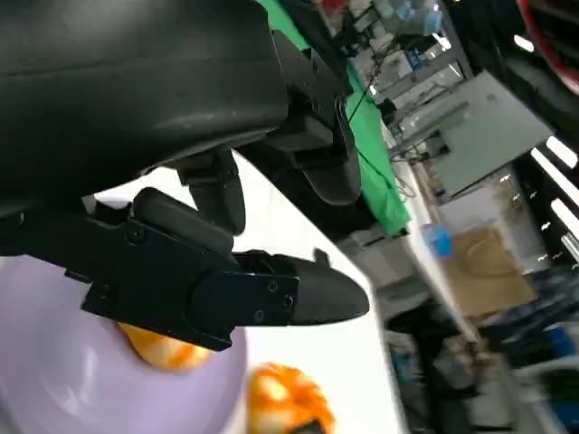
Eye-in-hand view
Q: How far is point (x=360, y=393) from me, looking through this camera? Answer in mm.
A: 524 mm.
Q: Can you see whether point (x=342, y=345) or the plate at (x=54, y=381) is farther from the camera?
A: Point (x=342, y=345).
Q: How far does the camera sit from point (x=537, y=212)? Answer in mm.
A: 4977 mm.
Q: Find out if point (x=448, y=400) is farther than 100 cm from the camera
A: Yes.
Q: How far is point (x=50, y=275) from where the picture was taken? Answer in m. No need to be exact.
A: 0.23 m.
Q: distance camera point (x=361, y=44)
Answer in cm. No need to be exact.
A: 115 cm.
